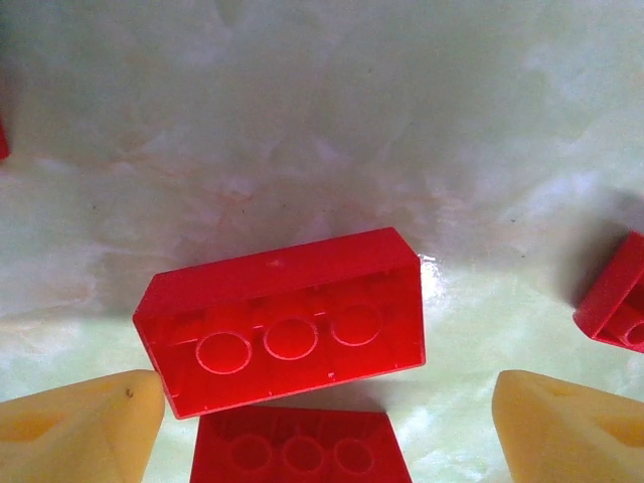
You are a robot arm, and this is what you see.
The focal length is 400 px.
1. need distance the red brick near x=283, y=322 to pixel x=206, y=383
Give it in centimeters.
Somewhere around 2.6 cm.
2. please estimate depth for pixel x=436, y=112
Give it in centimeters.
Approximately 9.9 cm.
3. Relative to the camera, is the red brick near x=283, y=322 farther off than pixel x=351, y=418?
no
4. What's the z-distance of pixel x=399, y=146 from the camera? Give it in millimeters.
Around 101 mm.
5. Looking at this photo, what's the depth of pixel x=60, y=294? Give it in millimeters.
The depth is 104 mm.
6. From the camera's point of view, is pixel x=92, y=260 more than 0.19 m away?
no
